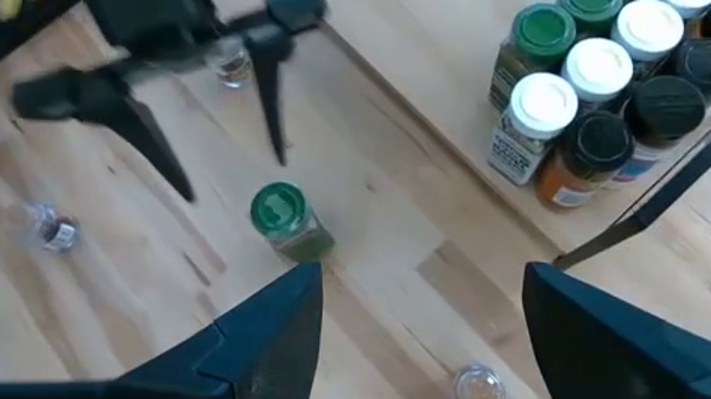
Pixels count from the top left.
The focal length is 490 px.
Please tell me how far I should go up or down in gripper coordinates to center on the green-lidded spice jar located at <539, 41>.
up: 4.0 cm
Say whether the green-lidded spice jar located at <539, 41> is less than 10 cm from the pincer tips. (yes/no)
no
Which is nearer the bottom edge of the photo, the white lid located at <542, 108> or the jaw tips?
the jaw tips
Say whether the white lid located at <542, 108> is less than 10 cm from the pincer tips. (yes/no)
no
